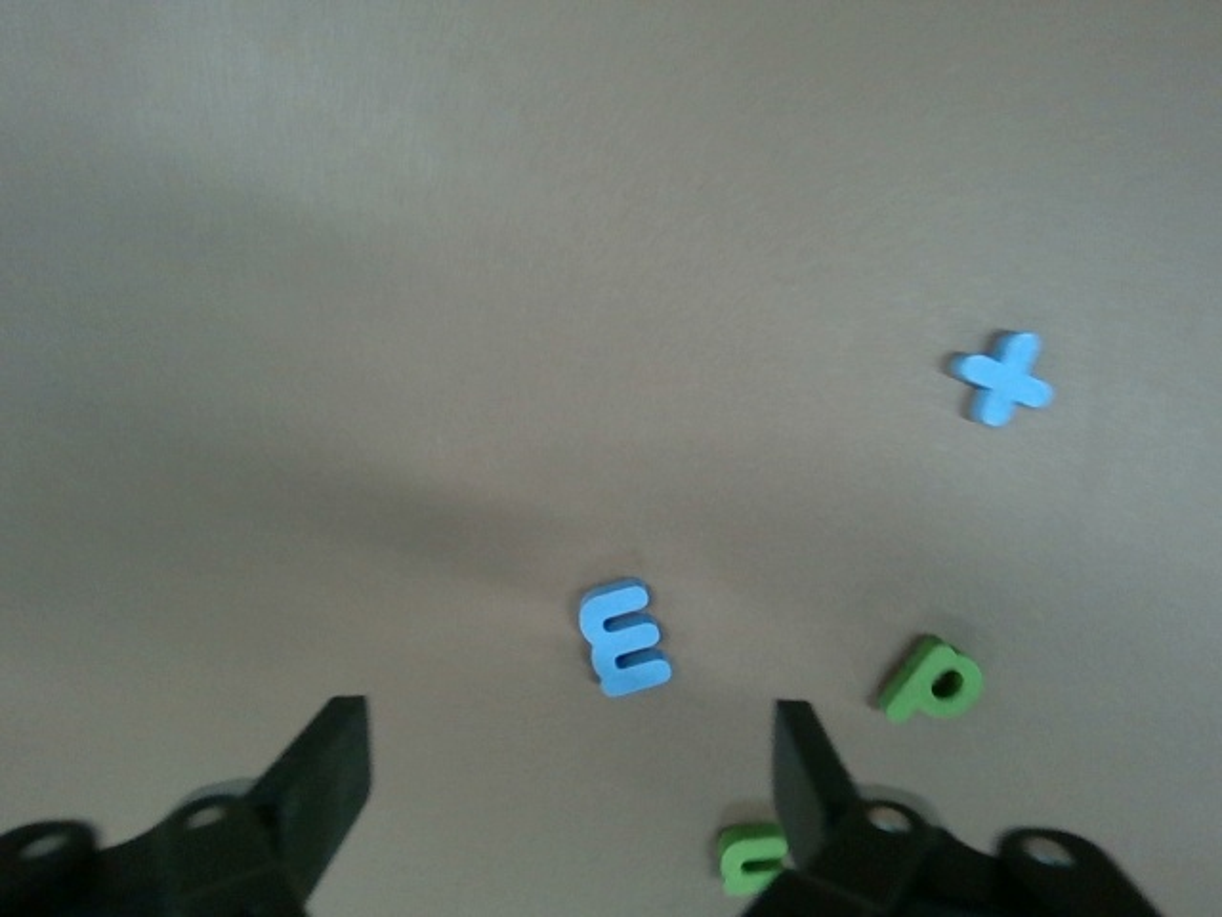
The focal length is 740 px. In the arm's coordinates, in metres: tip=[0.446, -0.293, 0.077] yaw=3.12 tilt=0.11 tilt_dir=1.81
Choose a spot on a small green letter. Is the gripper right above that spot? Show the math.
Small green letter: pixel (940, 682)
Where the gripper would land: (578, 611)
Error right in the picture ≈ 0.126 m
Error up in the picture ≈ -0.032 m
Picture right, in the arm's axes = (cos(yaw), sin(yaw)) = (cos(3.12), sin(3.12)) = (-1.000, 0.022)
Picture up, in the arm's axes = (-sin(yaw), cos(yaw)) = (-0.022, -1.000)
Move = error right × picture right + error up × picture up = 0.126 × (-1.000, 0.022) + (-0.032) × (-0.022, -1.000) = (-0.125, 0.035) m
Goal = tip + move = (0.446, -0.293) + (-0.125, 0.035) = (0.321, -0.258) m
Length of the move = √((-0.125)² + 0.035²) = 0.130 m
Lined up (within 0.02 m)? 0.130 ≥ 0.02, so no
